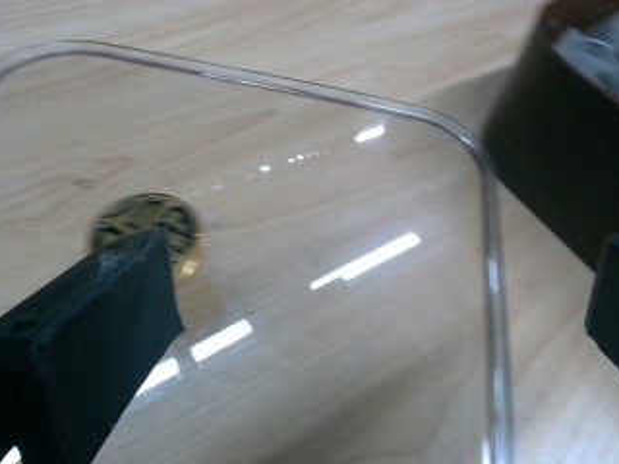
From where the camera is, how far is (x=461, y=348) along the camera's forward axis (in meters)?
0.150

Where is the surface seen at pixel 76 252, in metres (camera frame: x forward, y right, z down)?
(0.164, -0.087, 0.008)

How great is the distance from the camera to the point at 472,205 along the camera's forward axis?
188 mm

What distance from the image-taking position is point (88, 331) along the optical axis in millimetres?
62

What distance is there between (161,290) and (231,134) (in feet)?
0.451

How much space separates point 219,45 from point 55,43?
85 mm

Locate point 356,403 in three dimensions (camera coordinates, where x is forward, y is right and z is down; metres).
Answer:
(0.138, 0.016, 0.057)

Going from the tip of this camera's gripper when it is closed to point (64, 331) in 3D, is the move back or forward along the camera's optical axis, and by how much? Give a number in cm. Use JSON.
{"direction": "back", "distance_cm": 5.3}

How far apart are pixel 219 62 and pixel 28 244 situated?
13.2 cm

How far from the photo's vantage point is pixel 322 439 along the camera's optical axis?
13.2 centimetres

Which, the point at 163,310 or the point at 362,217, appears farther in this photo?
the point at 362,217

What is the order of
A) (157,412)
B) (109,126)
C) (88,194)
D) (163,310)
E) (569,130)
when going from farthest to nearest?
1. (109,126)
2. (88,194)
3. (569,130)
4. (157,412)
5. (163,310)

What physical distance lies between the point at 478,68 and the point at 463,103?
0.038m

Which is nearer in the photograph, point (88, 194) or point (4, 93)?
point (88, 194)

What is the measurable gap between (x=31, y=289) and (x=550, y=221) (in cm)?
21.0

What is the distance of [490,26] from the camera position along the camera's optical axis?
0.907ft

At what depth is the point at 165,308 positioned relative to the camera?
8.1cm

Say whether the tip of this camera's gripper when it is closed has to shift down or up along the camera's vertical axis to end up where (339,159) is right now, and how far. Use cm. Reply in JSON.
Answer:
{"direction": "up", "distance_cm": 4.1}

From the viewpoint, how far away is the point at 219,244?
0.170 meters

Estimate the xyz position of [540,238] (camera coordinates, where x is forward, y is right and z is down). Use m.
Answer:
(0.180, 0.104, 0.003)

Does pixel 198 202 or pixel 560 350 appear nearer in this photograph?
pixel 560 350

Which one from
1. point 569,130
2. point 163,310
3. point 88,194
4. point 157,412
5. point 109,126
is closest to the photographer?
point 163,310

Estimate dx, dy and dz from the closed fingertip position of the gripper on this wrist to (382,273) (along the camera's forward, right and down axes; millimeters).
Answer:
(55, 10, 10)

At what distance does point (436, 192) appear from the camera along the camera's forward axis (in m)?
0.191

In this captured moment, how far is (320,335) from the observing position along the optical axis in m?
0.151

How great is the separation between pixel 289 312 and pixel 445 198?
91 millimetres

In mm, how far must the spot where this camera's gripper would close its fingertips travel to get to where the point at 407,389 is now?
58
